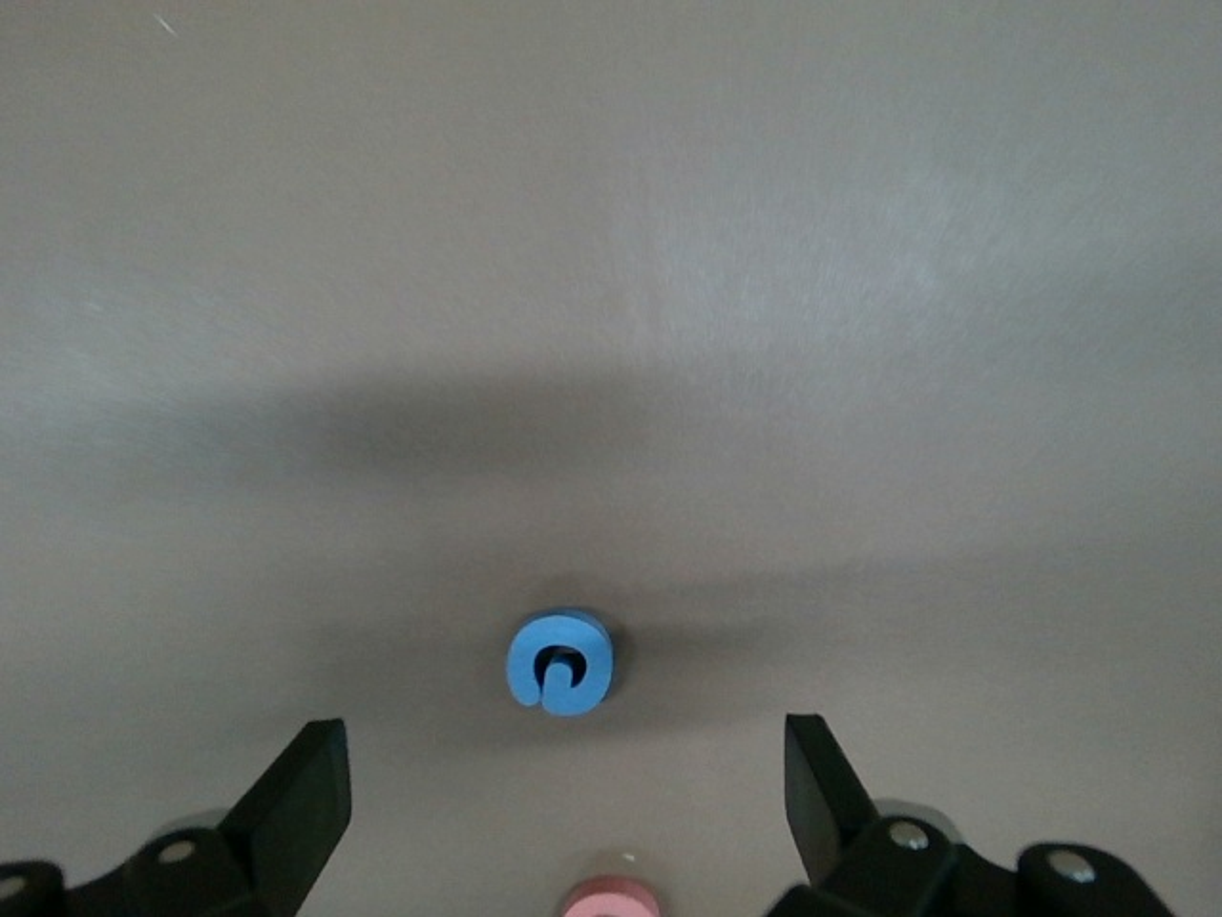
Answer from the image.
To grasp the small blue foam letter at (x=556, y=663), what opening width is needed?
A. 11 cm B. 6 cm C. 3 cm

C

